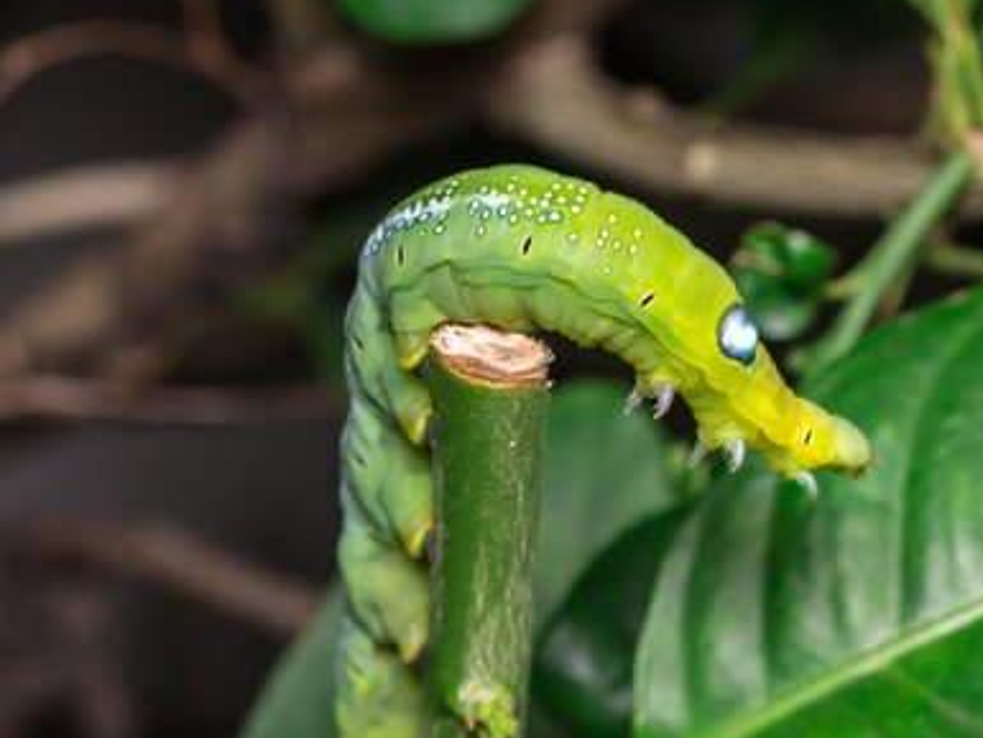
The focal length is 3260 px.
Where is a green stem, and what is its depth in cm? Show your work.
Location: (897, 254)
Edge pixels: (813, 369), (968, 151)
Span in the image = sqrt((968 - 813)**2 + (369 - 151)**2) = 267 px
Actual span ~ 2.4 cm
Distance = focal length * actual span / span in the image = 3260 * 2.4 / 267 = 29.3 cm
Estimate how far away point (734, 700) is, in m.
0.269
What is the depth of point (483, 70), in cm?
39.1
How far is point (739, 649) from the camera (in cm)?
27.1
